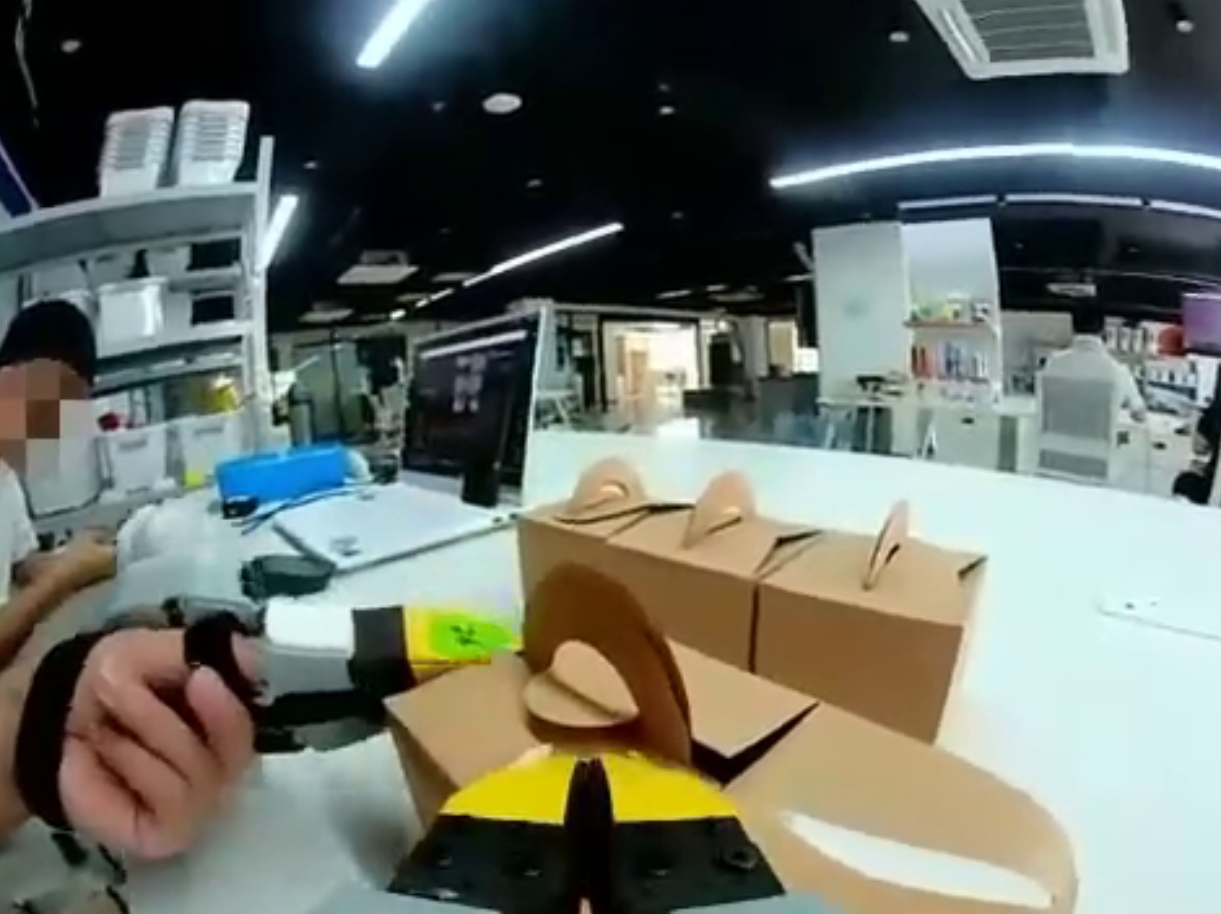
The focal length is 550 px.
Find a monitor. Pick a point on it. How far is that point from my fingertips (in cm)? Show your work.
Where the fingertips would meet: pixel (632, 725), depth ≈ 12.8 cm
Monitor: pixel (474, 370), depth ≈ 74.1 cm
Ahead = object depth − fingertip depth = 74.1 − 12.8 = 61.3 cm
Right of the fingertips ≈ -16.9 cm
Down from the fingertips ≈ -24.1 cm
Straight-line distance = √(ahead² + right² + down²) = √(61.3² + (-16.9)² + (-24.1)²) = 68.0 cm
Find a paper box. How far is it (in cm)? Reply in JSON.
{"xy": [866, 616], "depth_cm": 20.0}
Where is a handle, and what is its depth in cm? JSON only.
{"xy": [578, 603], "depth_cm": 14.2}
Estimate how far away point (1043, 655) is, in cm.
25.8
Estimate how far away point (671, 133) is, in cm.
303.3
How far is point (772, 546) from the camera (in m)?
0.269
